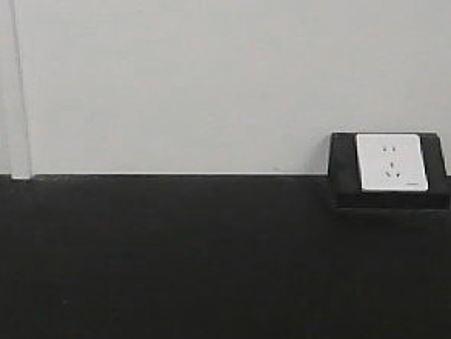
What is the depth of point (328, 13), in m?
0.978
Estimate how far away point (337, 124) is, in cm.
104.1
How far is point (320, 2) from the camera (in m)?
0.972
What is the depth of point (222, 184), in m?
1.052
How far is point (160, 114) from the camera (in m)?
1.047
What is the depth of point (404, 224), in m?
0.969
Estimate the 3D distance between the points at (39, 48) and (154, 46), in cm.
15.2
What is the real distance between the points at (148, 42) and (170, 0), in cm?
6.4
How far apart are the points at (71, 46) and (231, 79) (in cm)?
21.7
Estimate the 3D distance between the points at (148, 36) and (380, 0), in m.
0.304
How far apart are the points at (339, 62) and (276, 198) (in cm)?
20.0
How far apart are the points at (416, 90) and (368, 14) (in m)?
0.127
